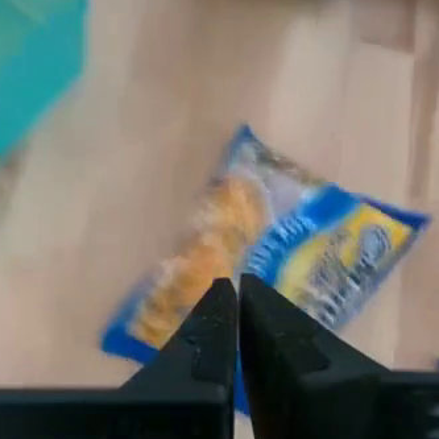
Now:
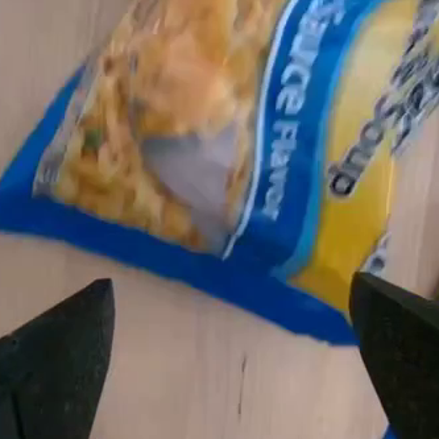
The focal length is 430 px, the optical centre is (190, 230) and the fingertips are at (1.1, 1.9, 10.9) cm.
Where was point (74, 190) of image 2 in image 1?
[145, 334]
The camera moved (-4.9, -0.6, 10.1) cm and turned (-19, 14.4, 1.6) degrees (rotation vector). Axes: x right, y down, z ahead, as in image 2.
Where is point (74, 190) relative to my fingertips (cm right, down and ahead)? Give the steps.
Match in image 1: (145, 334)
Lens distortion: small
Without the rotation = (145, 334) rotated by (19, -14.4, -1.6) degrees = (33, 193)
Parallax in x = 33 - 74 = -41 px
Pixels from centre = 33 - 190 = -157 px
Depth = (focal length * move right - pixels from centre * move ahead) / parallax = (430 * (-4.9) - (-157) * 10.1) / (-41) = (-2107 - (-1585.7)) / (-41) = -521.3 / (-41) = 12.7 cm
Right of the camera = (x - centre x) * depth / focal length = (74 - 190) * 12.7 / 430 = -3.4 cm
Down from the camera = (y - centre y) * depth / focal length = (190 - 230) * 12.7 / 430 = -1.2 cm
Offset = (right, down, depth) - fingertips = (-3.4, -1.2, 12.7) - (1.1, 1.9, 10.9) = (-4.5, -3.1, 1.8) cm
Would the fingertips close on that exact spot? no
